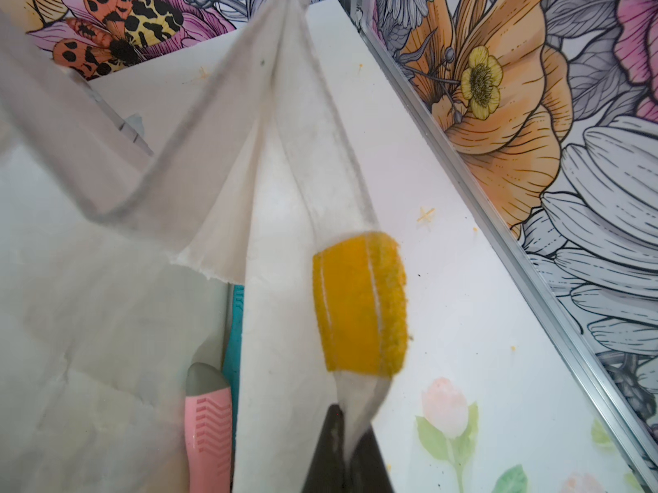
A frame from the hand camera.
For the spot at (56, 32) versus the pink knife at (210, 426), the deeper object is the spot at (56, 32).
Judging by eye, the spot at (134, 34) is 14.8 inches from the camera.
Comparing the spot at (484, 450) and the spot at (563, 218), the smaller distance from the camera belongs to the spot at (484, 450).
Looking through the camera, the spot at (35, 40) is about 13.3 inches away.
